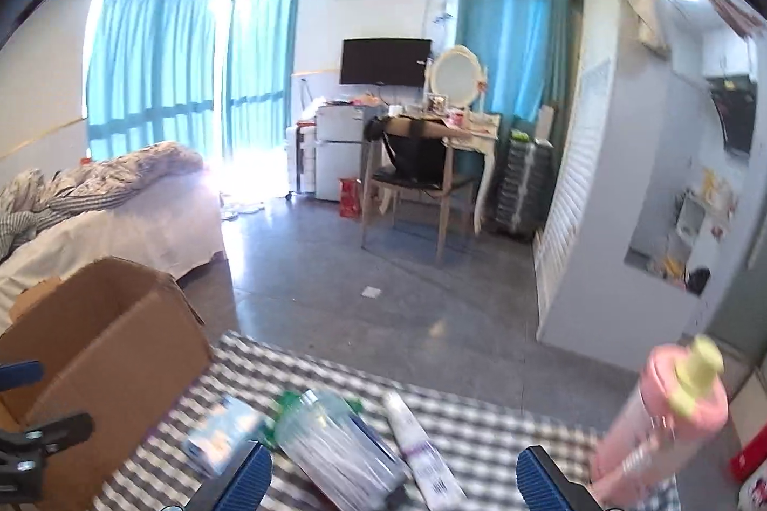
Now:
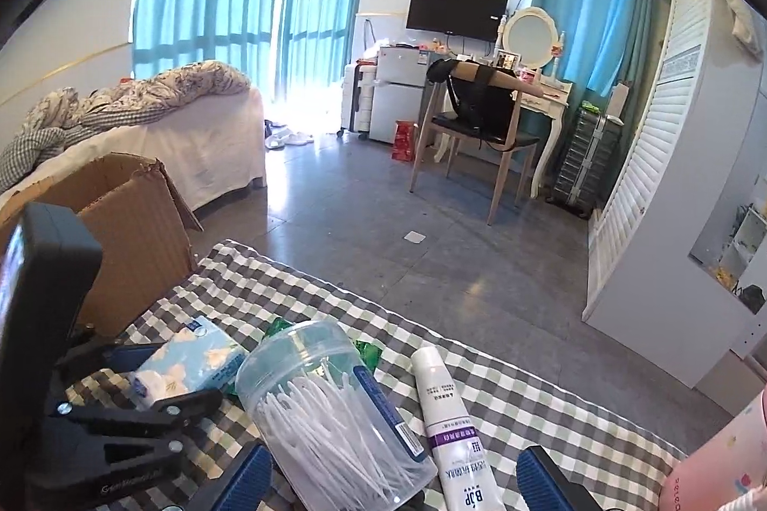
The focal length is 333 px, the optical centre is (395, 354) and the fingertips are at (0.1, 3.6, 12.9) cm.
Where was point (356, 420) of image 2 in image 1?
[358, 448]
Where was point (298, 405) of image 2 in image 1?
[318, 443]
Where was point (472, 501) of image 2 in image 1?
[439, 489]
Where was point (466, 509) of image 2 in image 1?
[436, 495]
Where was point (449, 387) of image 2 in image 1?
[411, 420]
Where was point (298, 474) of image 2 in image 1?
[326, 485]
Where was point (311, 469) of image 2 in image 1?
[333, 480]
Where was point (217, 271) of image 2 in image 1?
[229, 359]
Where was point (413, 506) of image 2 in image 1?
[399, 497]
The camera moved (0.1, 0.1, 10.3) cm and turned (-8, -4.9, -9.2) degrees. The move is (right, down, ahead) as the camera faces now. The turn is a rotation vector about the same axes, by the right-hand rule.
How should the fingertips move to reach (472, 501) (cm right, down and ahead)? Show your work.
Same point in image 1: (439, 489)
Lens distortion: small
Without the rotation = (439, 489) rotated by (8, 4.9, 9.2) degrees = (448, 446)
Parallax in y = 446 - 501 = -55 px
Pixels from centre = 446 - 354 = 92 px
Depth = (focal length × move down - pixels from centre × move ahead) / parallax = (333 × 0.1 - 92 × 10.3) / (-55) = (33.3 - 947.6) / (-55) = -914.3 / (-55) = 16.6 cm
Right of the camera ≈ 4.2 cm
Down from the camera ≈ 8.0 cm
Offset = (right, down, depth) - fingertips = (4.2, 8.0, 16.6) - (0.1, 3.6, 12.9) = (4.1, 4.4, 3.7) cm
Is that point where the fingertips would close? no
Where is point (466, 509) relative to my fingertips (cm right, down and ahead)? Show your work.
Same point in image 1: (436, 495)
Lens distortion: large, but it mostly cancels out here
Without the rotation = (436, 495) rotated by (8, 4.9, 9.2) degrees = (444, 451)
Parallax in y = 451 - 509 = -58 px
Pixels from centre = 451 - 354 = 97 px
Depth = (focal length × move down - pixels from centre × move ahead) / parallax = (333 × 0.1 - 97 × 10.3) / (-58) = (33.3 - 999.1) / (-58) = -965.8 / (-58) = 16.7 cm
Right of the camera ≈ 3.9 cm
Down from the camera ≈ 8.6 cm
Offset = (right, down, depth) - fingertips = (3.9, 8.6, 16.7) - (0.1, 3.6, 12.9) = (3.8, 5.0, 3.8) cm
Is that point where the fingertips would close? no
